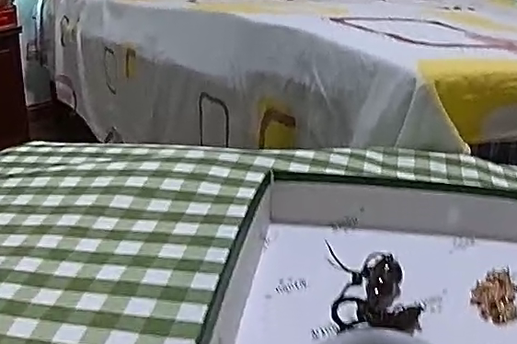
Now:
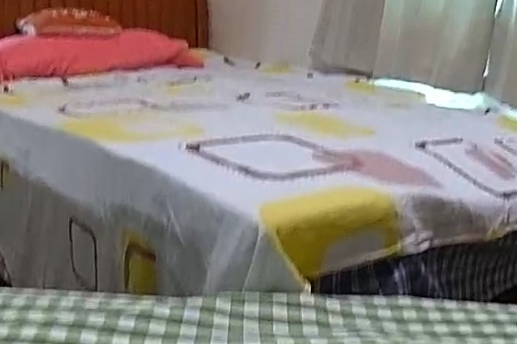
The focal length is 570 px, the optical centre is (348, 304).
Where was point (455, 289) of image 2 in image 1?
out of view
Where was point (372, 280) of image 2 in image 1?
out of view
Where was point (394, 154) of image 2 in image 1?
out of view
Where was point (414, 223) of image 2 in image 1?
out of view
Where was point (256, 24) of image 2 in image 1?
out of view
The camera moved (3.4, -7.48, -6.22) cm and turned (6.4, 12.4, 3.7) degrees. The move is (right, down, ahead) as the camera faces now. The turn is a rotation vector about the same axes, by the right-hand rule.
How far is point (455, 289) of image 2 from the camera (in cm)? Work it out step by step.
In image 1: out of view, so can't triangulate
Estimated depth ≈ 98.2 cm
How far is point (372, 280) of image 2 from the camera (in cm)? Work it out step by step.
In image 1: out of view, so can't triangulate
Estimated depth ≈ 74.6 cm
